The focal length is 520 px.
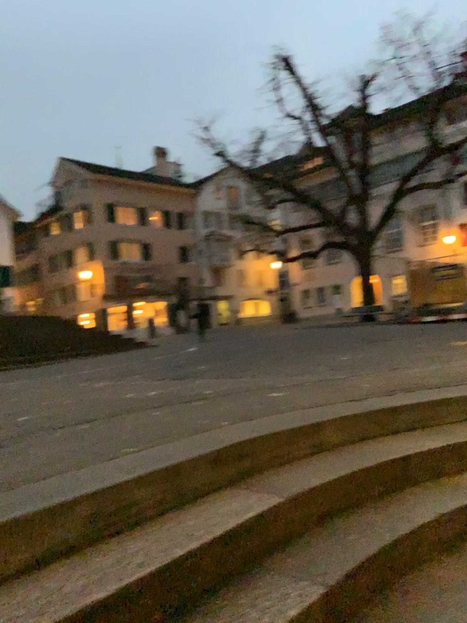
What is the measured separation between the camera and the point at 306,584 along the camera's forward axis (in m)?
1.66

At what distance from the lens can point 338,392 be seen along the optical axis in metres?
3.67

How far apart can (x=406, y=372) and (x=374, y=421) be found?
5.41ft

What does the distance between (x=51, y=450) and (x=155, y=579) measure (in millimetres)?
1097

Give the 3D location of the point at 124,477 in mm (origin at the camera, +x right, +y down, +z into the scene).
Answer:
(-376, 597, 1803)

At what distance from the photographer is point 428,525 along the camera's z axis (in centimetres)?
203

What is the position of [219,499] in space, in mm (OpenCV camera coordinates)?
(-53, 754, 2020)

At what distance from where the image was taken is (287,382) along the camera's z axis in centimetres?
458

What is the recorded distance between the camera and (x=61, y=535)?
157 centimetres

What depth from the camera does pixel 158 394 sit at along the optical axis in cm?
450

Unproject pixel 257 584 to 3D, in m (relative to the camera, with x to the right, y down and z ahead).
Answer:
(0.08, 0.89, 1.66)

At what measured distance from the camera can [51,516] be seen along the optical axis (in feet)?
5.16

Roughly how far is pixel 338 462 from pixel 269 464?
0.33 m

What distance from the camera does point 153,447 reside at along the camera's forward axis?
222 centimetres

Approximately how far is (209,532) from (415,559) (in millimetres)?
832

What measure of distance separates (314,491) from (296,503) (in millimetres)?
99

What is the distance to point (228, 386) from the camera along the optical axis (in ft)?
15.1
